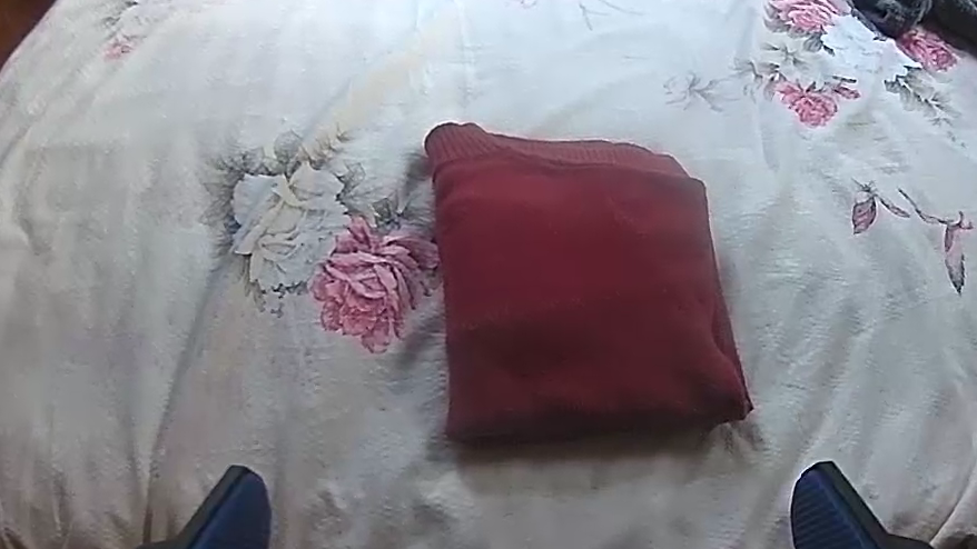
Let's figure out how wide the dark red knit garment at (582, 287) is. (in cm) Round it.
23 cm
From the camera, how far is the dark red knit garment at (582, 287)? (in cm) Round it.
53 cm
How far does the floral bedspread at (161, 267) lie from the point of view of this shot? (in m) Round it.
0.53 m
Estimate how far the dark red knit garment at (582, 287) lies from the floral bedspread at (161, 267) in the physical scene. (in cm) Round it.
36 cm
